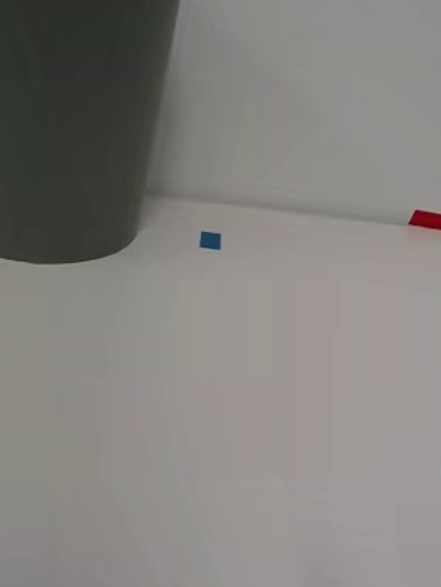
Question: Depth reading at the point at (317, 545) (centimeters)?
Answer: 27.7 centimetres

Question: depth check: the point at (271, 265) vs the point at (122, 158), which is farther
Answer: The point at (271, 265)

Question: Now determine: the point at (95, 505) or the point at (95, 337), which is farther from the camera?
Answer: The point at (95, 337)

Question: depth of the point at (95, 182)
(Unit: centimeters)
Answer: 46.3 centimetres

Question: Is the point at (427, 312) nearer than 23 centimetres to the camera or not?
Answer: No

